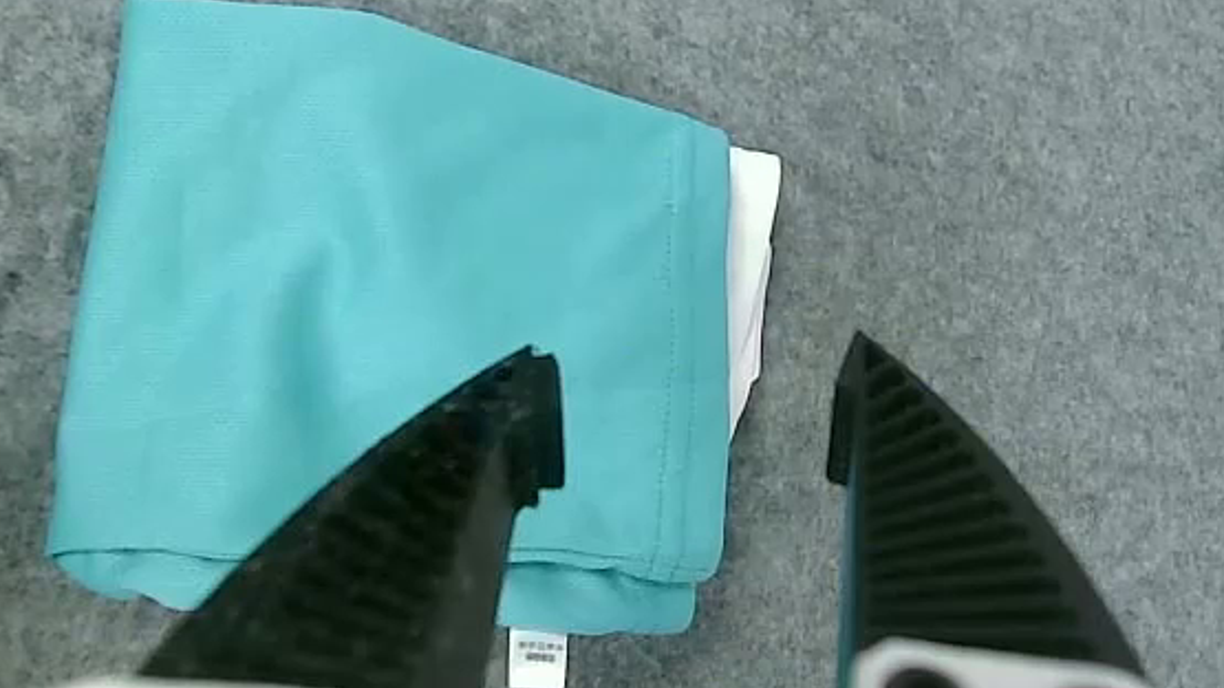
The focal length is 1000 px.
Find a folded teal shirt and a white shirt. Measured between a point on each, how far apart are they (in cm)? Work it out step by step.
Folded teal shirt: at (371, 274), depth ≈ 25.4 cm
White shirt: at (750, 252), depth ≈ 31.7 cm
Difference in the image plane ≈ 10.5 cm
Depth difference = 31.7 - 25.4 = 6.3 cm
Distance = sqrt(difference in the image plane^2 + depth difference^2) = sqrt(10.5^2 + 6.3^2) = 12.2 cm
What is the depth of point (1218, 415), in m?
0.41
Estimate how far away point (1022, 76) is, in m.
0.40
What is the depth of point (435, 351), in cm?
25.4
